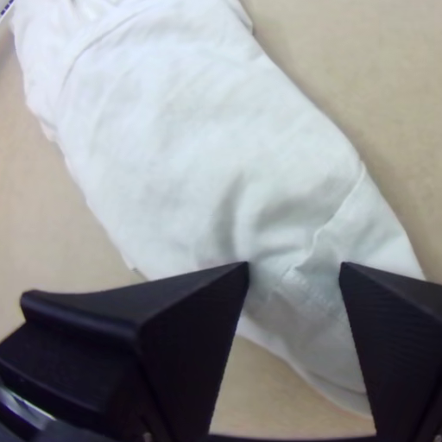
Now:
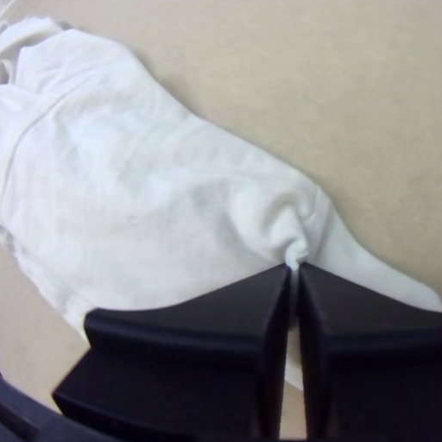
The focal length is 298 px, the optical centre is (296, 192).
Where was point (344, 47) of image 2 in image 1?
out of view
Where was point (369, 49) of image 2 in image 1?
out of view
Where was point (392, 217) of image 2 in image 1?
out of view
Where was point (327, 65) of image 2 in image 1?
out of view
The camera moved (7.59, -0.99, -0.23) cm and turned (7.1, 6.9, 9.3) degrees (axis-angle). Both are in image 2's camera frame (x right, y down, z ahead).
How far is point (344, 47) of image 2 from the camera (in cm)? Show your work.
In image 1: out of view, so can't triangulate
Estimated depth: about 17.0 cm
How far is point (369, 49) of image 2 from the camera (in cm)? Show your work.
In image 1: out of view, so can't triangulate
Estimated depth: about 16.9 cm
